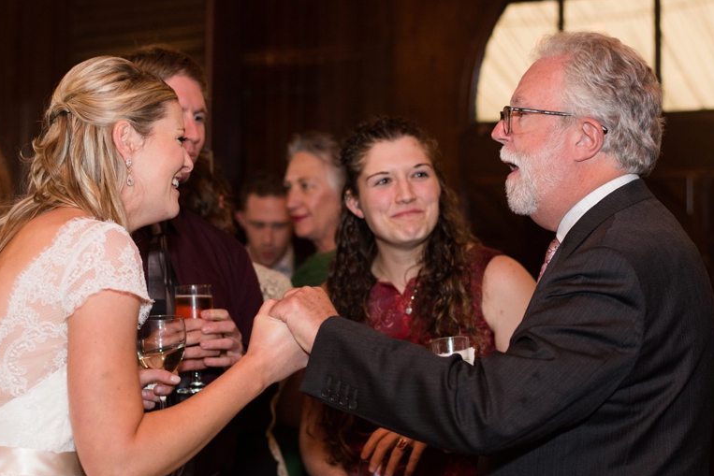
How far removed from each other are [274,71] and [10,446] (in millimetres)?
4656

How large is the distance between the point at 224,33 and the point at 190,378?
3435mm

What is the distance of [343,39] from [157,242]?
12.1ft

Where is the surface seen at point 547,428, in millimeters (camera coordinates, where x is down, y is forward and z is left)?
(336, 1474, -336)

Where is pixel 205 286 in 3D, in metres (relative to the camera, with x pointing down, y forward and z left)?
(0.12, 2.07, 0.38)

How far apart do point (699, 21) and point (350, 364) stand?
173 inches

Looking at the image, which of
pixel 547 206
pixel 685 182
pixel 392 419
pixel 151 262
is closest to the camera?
pixel 392 419

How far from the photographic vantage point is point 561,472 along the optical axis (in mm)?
1551

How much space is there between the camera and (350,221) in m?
2.74

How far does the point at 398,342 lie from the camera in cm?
160

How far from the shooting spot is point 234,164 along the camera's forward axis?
571 centimetres

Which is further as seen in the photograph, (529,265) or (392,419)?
(529,265)

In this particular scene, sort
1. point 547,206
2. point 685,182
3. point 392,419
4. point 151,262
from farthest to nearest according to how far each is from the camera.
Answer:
point 685,182, point 151,262, point 547,206, point 392,419

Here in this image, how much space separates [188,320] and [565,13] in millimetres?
4081

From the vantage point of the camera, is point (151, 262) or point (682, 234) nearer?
point (682, 234)

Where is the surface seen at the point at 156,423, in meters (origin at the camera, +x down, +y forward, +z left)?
(0.33, 1.48, 0.36)

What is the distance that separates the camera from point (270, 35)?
592 centimetres

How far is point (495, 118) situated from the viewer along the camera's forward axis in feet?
17.8

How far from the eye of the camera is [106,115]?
1.69 metres

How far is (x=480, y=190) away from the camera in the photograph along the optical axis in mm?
5476

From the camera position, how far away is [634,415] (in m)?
1.53

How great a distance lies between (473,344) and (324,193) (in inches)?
79.2

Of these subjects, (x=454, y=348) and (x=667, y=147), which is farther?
(x=667, y=147)
